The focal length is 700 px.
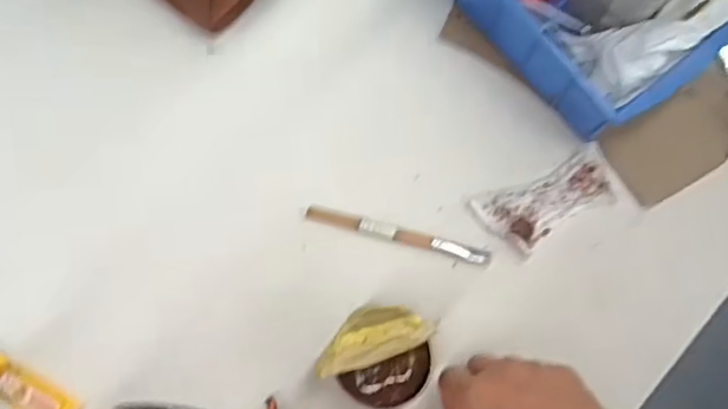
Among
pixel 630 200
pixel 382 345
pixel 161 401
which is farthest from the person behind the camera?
pixel 630 200

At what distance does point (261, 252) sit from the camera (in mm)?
493

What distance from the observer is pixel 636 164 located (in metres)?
0.505

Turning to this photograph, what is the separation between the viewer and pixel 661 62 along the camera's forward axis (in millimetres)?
471

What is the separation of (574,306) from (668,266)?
0.245 ft

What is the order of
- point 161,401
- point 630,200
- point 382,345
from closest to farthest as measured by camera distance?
1. point 382,345
2. point 161,401
3. point 630,200

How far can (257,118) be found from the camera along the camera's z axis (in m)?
0.531

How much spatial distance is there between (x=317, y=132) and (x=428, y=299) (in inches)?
5.81

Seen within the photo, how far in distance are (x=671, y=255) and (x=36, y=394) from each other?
434mm

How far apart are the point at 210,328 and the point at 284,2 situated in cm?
25.4

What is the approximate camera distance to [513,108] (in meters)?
0.517

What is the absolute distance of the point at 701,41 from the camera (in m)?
0.470

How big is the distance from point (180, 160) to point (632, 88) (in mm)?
326

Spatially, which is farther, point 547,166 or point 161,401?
point 547,166

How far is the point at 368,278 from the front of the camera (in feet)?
1.565

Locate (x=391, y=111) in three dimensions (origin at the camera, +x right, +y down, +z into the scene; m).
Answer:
(0.021, -0.069, 0.521)

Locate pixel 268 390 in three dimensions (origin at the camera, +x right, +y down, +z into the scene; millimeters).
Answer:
(-61, 120, 454)

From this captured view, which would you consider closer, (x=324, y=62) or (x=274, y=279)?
(x=274, y=279)

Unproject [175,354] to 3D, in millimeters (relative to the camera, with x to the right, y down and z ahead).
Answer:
(-125, 99, 468)

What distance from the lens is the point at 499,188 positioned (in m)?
0.499

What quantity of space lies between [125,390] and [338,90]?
0.849 feet

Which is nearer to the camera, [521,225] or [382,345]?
[382,345]

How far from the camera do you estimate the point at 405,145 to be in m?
0.509
